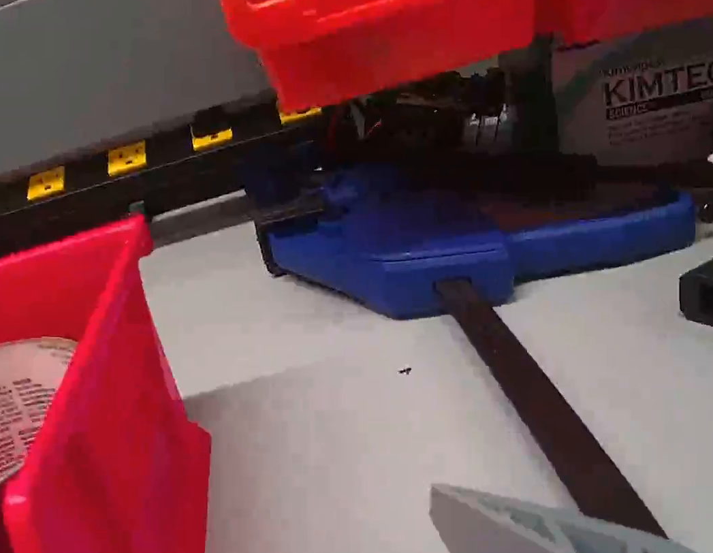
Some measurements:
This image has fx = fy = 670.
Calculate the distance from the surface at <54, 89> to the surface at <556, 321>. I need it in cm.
26.5 centimeters
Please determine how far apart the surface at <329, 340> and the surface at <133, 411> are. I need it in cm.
12.3 centimeters
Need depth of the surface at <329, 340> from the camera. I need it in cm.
25.3 centimeters
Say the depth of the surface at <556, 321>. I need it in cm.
23.4 centimeters
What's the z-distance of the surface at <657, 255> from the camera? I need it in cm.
25.9 centimeters
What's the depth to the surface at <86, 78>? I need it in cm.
32.7 centimeters
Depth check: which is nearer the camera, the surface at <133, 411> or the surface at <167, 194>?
The surface at <133, 411>
